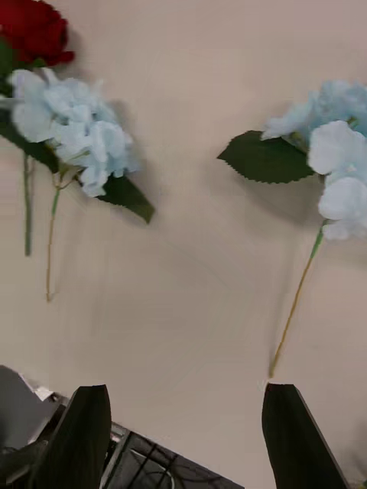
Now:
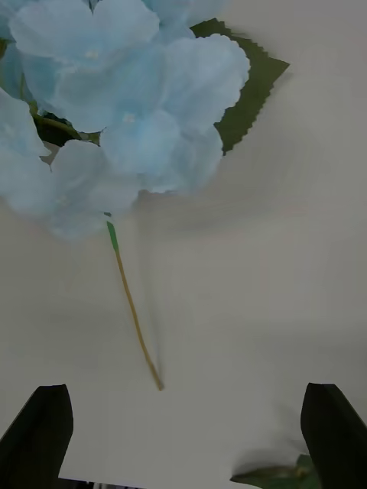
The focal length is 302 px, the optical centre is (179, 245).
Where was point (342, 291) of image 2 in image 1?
out of view
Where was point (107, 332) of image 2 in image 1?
[250, 316]
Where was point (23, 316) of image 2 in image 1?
[187, 281]
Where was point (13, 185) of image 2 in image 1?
[338, 196]
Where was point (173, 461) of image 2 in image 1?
[242, 446]
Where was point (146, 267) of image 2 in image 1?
[310, 278]
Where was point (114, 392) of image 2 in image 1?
[226, 367]
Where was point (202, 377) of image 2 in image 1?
[308, 379]
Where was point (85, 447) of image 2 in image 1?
[169, 407]
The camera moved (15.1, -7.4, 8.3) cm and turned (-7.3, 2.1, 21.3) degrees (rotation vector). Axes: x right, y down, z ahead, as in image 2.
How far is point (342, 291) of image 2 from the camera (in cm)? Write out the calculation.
Same point in image 1: out of view, so can't triangulate
Estimated depth: about 22.1 cm
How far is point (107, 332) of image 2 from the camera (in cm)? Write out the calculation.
Same point in image 1: (250, 316)
Lens distortion: small
Without the rotation = (250, 316) rotated by (7.3, -2.1, -21.3) degrees = (251, 249)
Disparity in x = 251 - 107 = 144 px
Pixels from centre = 251 - 179 = 72 px
Depth = (focal length * move right - pixels from centre * move ahead) / disparity = (302 * 15.1 - 72 * 8.3) / 144 = (4560.2 - 597.6) / 144 = 3962.6 / 144 = 27.5 cm
